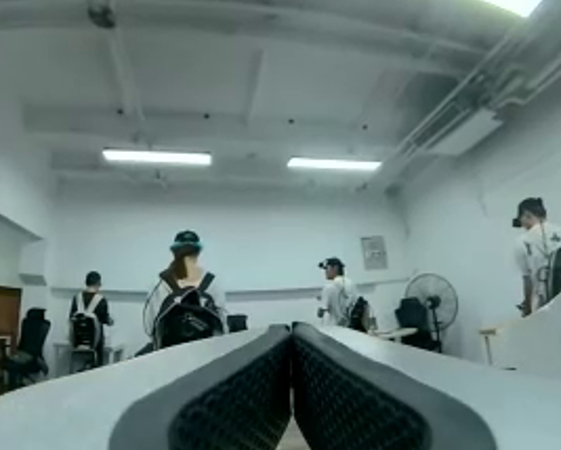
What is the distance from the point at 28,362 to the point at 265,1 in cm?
494.8

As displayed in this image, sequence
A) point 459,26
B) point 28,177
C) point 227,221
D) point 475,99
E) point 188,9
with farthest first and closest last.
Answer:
point 227,221 → point 28,177 → point 475,99 → point 459,26 → point 188,9

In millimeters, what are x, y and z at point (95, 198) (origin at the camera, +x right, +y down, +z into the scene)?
(-2805, -329, 4448)

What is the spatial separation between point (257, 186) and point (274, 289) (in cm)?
162.9

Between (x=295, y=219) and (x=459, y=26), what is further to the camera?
(x=295, y=219)

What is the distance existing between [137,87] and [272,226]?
2808mm

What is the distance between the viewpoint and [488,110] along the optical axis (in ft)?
9.514

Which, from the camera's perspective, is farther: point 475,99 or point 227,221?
point 227,221

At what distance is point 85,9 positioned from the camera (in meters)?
2.093

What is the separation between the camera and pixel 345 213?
209.05 inches

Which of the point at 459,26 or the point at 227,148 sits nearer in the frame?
the point at 459,26

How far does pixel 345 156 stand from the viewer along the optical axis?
418.3cm

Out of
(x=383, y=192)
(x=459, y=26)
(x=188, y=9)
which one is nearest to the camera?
(x=188, y=9)

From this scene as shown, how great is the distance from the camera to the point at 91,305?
3327 mm

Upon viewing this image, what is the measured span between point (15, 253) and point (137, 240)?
1.860 meters

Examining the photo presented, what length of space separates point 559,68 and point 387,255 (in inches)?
149.98

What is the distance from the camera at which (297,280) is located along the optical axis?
16.045ft

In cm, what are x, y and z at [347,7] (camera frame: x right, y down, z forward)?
(61.9, -195.4, 242.8)

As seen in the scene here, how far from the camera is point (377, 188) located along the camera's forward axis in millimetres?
5551

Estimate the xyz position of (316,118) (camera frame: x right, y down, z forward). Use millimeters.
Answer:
(465, -1359, 3913)

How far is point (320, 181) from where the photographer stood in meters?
5.115

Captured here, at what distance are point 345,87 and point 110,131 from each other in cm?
289.3

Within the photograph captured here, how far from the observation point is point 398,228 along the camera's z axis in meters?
5.481
